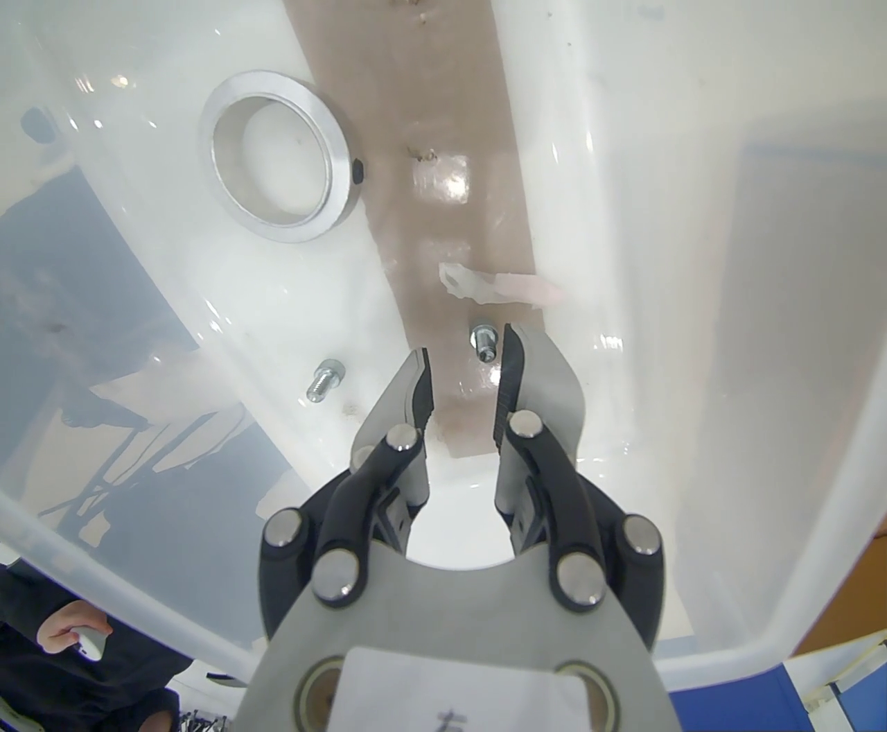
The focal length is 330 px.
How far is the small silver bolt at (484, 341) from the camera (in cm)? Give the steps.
True size ≈ 1.8 cm
Edge pixels: (484, 323), (484, 362)
Size in the image = 362 - 323 = 39 px
Depth = focal length · true size / size in the image = 330 · 1.8 / 39 = 15.2 cm
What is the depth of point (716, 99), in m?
0.101
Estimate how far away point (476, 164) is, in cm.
11.3
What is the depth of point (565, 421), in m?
0.099
